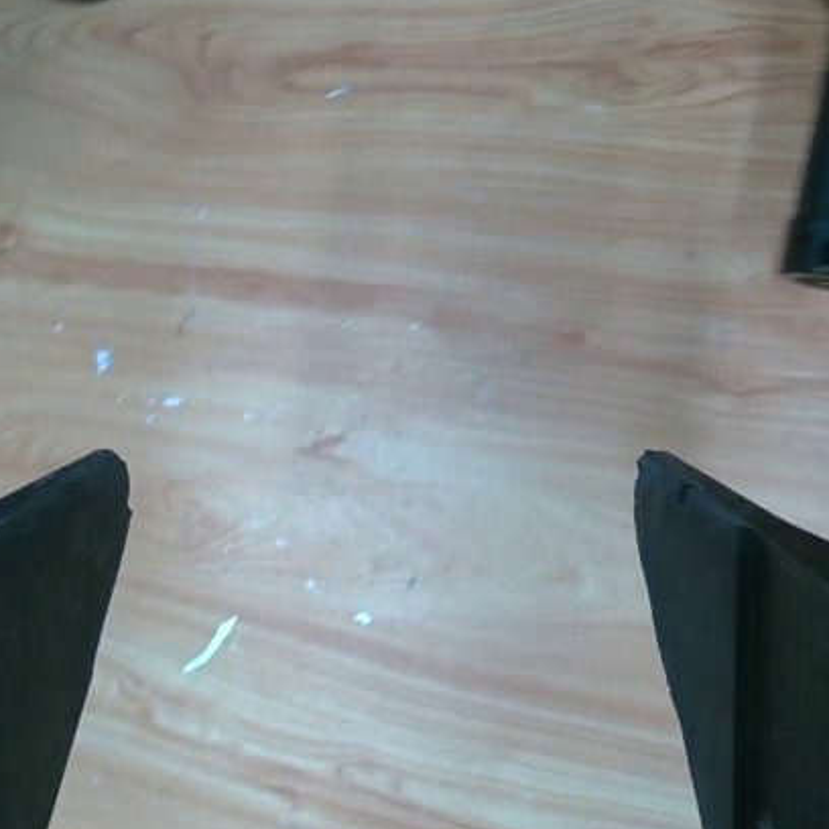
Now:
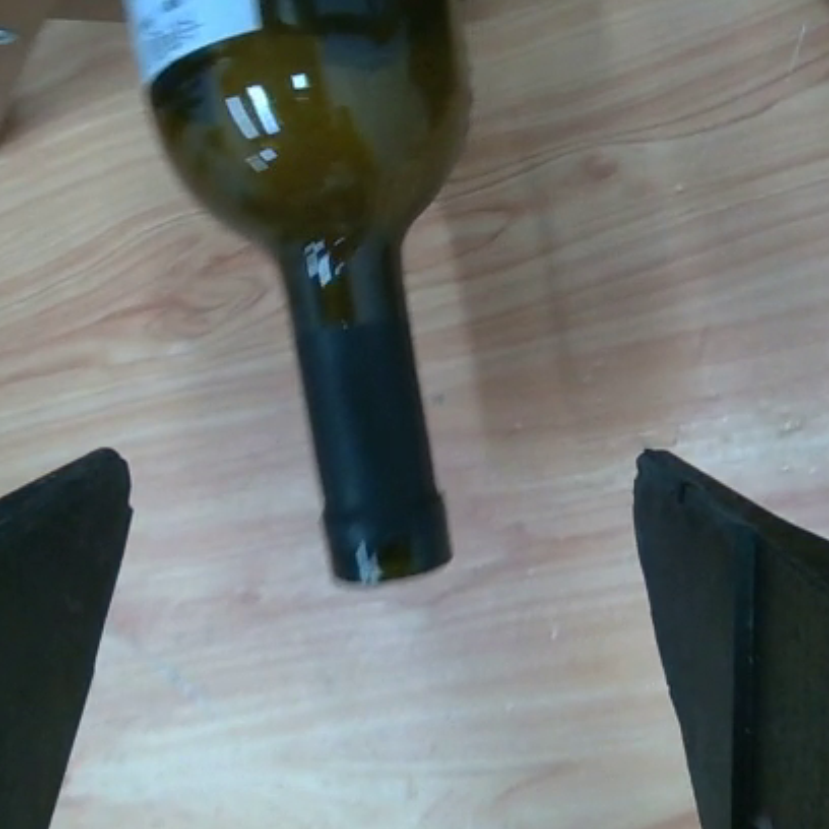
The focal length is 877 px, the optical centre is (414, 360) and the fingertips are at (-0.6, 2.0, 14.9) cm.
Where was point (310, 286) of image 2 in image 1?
out of view
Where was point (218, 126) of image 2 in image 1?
out of view
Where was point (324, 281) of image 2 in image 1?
out of view
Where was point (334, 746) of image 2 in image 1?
[603, 489]
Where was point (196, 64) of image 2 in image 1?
out of view
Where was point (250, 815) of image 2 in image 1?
[497, 523]
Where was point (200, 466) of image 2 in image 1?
[573, 213]
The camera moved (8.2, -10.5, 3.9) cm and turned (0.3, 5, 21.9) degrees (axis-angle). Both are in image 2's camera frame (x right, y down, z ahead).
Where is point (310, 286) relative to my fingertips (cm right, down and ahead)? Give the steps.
In image 1: out of view, so can't triangulate
Estimated depth ≈ 19.3 cm
Right of the camera = (x − centre x) × depth / focal length = (310 − 414) × 19.3 / 877 = -2.3 cm
Down from the camera = (y − centre y) × depth / focal length = (286 − 360) × 19.3 / 877 = -1.6 cm
From the fingertips = (right, down, depth) − fingertips = (-2.3, -1.6, 19.3) − (-0.6, 2.0, 14.9) = (-1.7, -3.6, 4.4) cm
Between the fingers? no
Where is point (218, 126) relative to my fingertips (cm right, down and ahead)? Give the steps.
In image 1: out of view, so can't triangulate
Estimated depth ≈ 17.5 cm
Right of the camera = (x − centre x) × depth / focal length = (218 − 414) × 17.5 / 877 = -3.9 cm
Down from the camera = (y − centre y) × depth / focal length = (126 − 360) × 17.5 / 877 = -4.7 cm
From the fingertips = (right, down, depth) − fingertips = (-3.9, -4.7, 17.5) − (-0.6, 2.0, 14.9) = (-3.3, -6.7, 2.6) cm
Between the fingers? no
